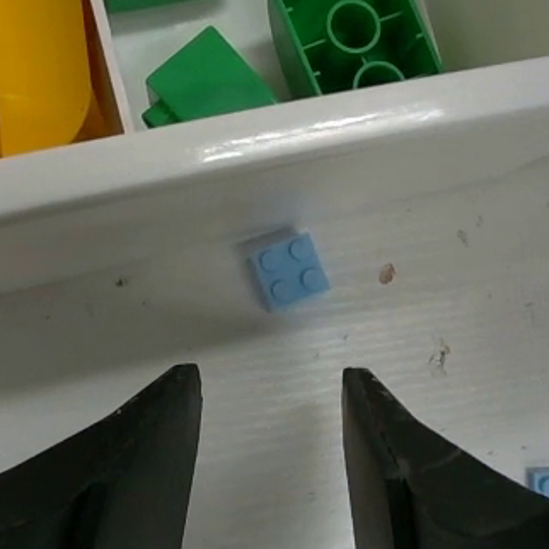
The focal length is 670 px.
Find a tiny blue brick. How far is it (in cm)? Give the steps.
Position in the image: (288, 270)
Endpoints: (258, 284), (318, 260)
Size in the image = √((318 − 258)² + (284 − 260)²) = 65 px
Real size ≈ 1.7 cm
Distance = focal length × real size / size in the image = 670 × 1.7 / 65 = 17.5 cm
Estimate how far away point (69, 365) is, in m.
0.166
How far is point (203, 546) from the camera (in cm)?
16.8
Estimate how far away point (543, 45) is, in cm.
13.4
